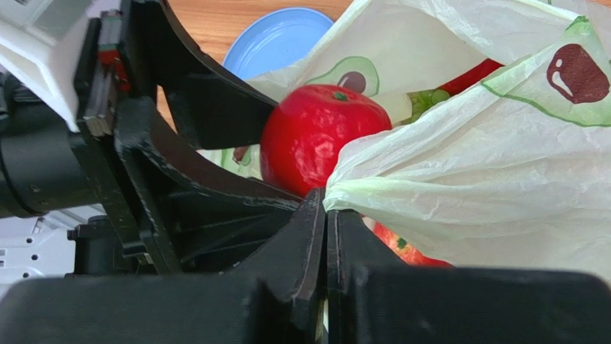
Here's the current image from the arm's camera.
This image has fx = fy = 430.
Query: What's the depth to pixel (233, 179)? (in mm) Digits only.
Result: 185
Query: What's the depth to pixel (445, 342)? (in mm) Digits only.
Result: 31
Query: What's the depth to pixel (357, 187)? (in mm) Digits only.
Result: 129
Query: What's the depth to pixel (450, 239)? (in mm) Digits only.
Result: 138
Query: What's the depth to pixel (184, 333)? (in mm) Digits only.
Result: 33
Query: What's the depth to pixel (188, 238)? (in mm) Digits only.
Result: 196
